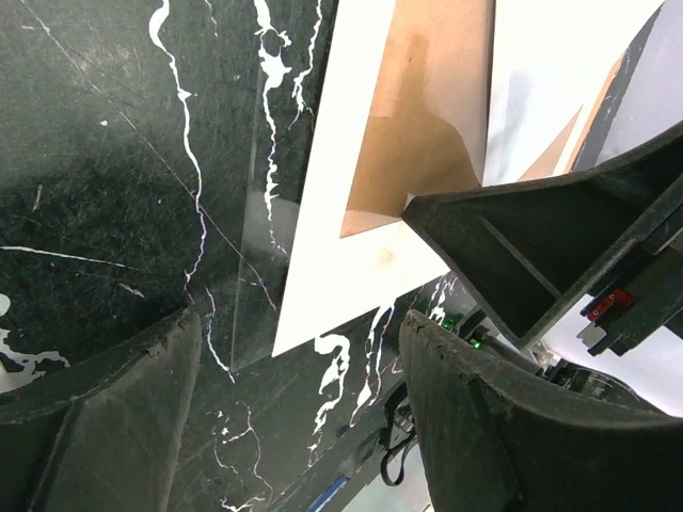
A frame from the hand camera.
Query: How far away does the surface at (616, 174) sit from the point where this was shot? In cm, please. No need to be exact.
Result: 15
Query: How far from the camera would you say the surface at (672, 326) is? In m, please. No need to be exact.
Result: 0.18
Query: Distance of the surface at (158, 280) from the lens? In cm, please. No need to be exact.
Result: 13
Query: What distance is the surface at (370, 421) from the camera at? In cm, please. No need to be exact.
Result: 33
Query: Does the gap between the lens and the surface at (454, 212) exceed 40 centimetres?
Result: No.
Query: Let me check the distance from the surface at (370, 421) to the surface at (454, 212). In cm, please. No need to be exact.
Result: 20
